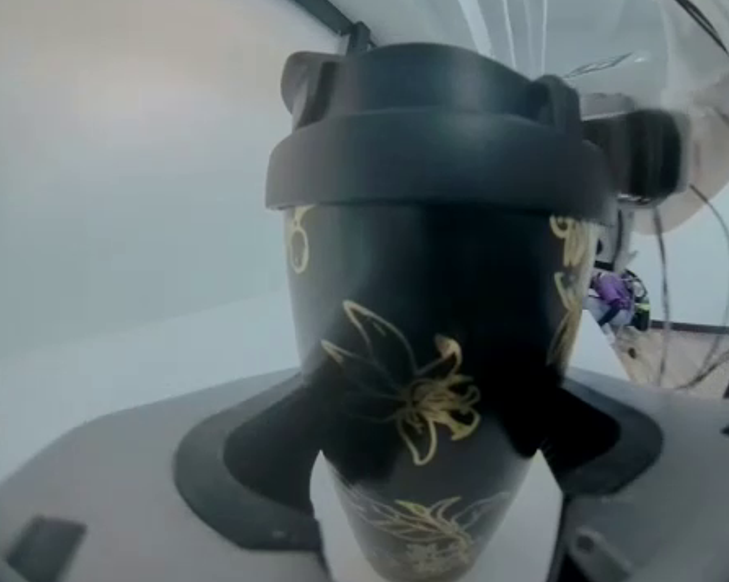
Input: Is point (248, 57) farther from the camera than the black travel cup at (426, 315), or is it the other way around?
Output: point (248, 57)
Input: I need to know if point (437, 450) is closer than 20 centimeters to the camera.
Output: yes
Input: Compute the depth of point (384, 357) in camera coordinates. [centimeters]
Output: about 6.6 centimeters
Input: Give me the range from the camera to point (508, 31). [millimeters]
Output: about 745 millimeters
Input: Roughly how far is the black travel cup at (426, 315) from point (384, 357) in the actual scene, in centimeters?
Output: about 1.7 centimeters
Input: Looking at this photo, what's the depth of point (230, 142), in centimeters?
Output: about 65.8 centimeters
